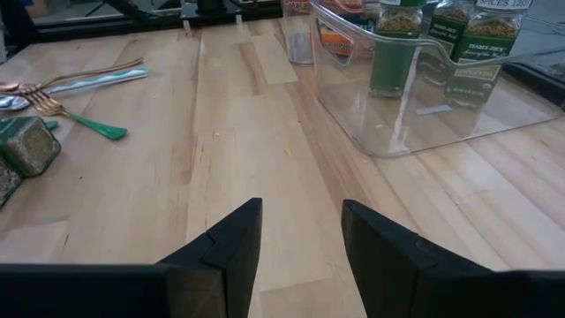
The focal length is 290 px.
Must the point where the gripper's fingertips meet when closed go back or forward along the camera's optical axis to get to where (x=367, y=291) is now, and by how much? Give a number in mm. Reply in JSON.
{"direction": "back", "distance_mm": 26}

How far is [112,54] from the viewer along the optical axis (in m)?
0.486

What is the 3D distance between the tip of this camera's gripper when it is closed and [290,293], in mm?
82

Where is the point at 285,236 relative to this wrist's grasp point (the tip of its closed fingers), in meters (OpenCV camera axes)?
(-0.006, 0.034, 0.087)

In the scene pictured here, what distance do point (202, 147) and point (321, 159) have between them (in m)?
0.116

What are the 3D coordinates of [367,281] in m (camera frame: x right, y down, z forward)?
(0.026, 0.035, 0.083)

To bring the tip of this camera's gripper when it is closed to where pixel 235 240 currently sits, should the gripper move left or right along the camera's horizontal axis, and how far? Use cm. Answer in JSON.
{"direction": "left", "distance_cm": 2.1}

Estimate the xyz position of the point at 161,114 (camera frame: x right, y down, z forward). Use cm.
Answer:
(-13.8, -5.2, 33.4)

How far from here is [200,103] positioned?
1.142 ft

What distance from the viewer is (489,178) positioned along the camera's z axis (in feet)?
0.747

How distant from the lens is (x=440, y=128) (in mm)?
286

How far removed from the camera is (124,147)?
28.8 centimetres

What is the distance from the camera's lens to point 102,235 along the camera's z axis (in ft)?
0.672

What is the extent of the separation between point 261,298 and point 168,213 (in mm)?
100

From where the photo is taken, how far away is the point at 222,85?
0.380 metres

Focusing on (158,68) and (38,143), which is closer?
(38,143)

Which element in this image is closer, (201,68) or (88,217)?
(88,217)

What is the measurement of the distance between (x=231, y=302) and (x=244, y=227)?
19mm

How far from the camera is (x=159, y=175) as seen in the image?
9.96 inches

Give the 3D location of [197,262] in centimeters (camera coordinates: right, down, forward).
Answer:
(-1.7, 2.2, 6.0)

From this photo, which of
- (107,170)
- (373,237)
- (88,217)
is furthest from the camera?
(107,170)

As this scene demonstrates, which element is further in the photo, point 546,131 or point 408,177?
point 546,131

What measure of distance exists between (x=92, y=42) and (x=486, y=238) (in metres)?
0.664

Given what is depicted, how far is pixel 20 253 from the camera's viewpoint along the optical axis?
19.7cm

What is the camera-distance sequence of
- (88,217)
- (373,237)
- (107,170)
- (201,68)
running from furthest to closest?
(201,68)
(107,170)
(88,217)
(373,237)

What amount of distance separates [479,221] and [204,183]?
0.208 m

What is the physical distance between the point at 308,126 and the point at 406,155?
0.320ft
